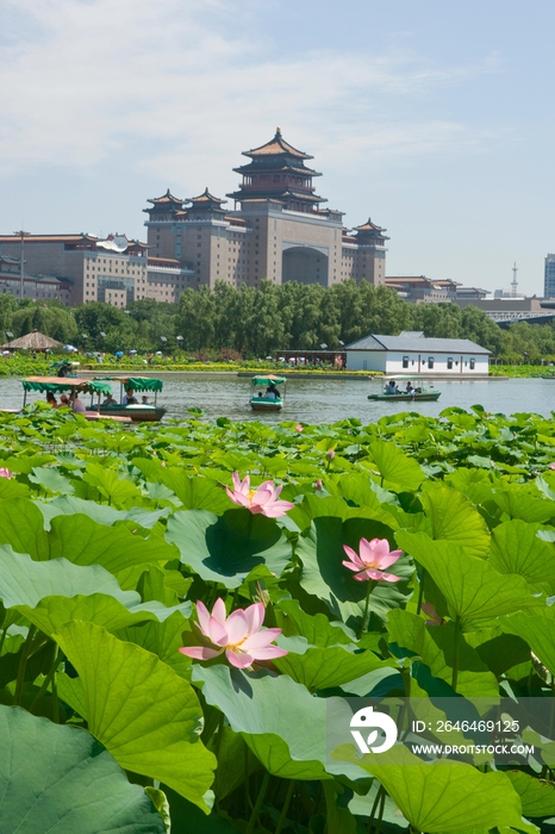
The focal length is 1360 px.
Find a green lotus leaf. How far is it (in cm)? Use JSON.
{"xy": [139, 709], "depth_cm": 277.0}
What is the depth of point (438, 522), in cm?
321.2
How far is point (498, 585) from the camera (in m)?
2.940
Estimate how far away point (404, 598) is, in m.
3.102
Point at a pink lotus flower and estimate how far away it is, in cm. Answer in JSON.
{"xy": [234, 635], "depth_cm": 285.0}
